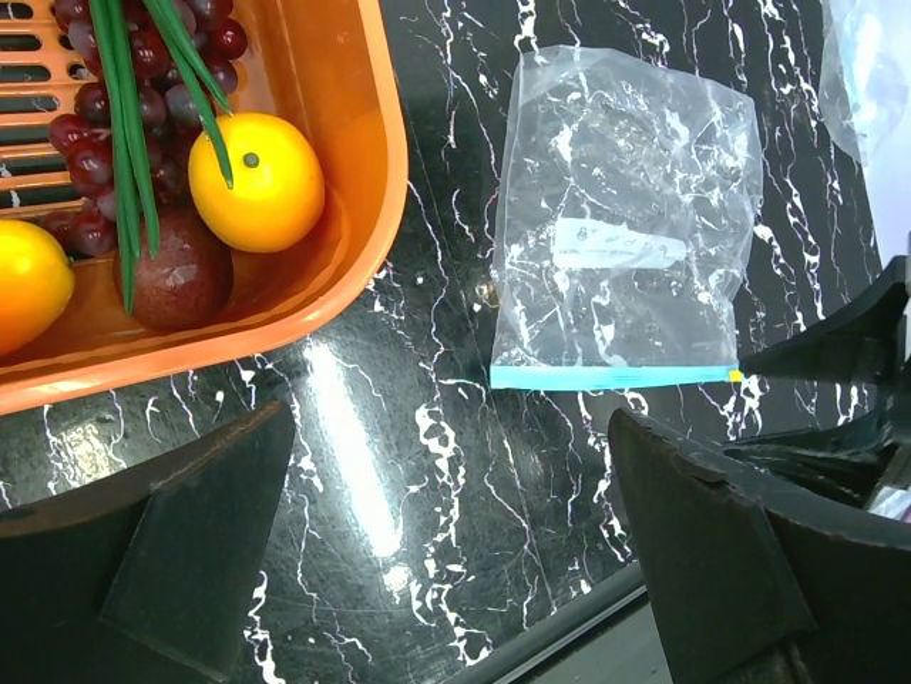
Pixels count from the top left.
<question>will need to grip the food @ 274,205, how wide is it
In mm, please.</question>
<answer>About 60 millimetres.</answer>
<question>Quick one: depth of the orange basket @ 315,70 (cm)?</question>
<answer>Roughly 27.2 centimetres.</answer>
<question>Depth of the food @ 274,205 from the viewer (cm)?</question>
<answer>I'd say 25.2 centimetres.</answer>
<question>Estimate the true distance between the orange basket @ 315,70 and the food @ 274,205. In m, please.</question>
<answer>Best guess: 0.076 metres.</answer>
